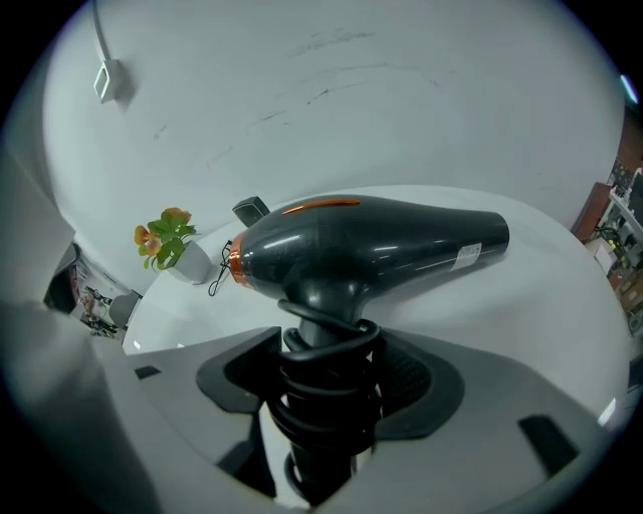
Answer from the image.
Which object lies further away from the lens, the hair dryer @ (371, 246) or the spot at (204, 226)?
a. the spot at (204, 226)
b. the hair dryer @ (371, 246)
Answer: a
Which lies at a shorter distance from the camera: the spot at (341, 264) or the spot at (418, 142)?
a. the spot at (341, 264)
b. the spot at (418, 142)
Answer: a
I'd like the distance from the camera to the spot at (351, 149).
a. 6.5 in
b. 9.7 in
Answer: b
